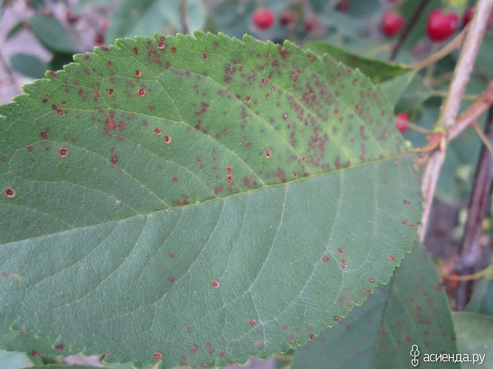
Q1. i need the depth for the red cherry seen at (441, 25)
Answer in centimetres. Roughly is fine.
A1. The camera is 17 cm from the red cherry seen at (441, 25).

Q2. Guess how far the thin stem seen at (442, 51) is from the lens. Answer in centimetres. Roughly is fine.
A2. 11 cm from the camera.

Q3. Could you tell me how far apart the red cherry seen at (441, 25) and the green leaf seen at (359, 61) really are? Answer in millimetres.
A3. The distance is about 77 mm.

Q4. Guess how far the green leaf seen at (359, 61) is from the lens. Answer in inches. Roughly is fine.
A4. The depth is 4 in.

